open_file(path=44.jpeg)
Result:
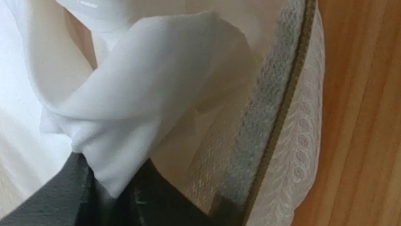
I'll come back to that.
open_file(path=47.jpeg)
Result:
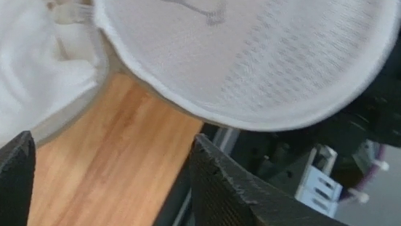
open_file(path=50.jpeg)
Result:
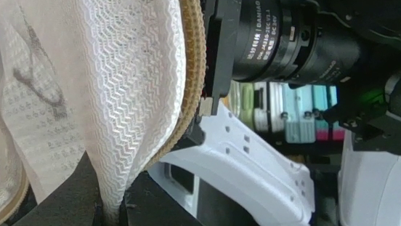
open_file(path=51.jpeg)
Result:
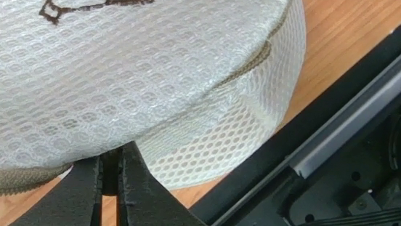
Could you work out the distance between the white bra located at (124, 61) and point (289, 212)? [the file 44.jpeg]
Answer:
approx. 9.5 cm
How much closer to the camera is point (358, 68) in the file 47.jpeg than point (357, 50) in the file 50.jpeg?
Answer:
9.2 cm
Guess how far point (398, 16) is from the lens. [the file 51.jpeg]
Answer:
approx. 33.7 cm
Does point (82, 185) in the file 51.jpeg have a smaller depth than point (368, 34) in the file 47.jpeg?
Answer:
yes
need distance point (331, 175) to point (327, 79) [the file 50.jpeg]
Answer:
approx. 25.6 cm
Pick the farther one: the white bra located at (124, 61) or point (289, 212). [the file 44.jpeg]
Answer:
point (289, 212)
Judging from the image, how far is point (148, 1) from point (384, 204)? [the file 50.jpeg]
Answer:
approx. 38.3 cm
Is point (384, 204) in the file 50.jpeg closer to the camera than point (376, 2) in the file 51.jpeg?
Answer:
no
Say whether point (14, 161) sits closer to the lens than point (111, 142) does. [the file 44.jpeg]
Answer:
no
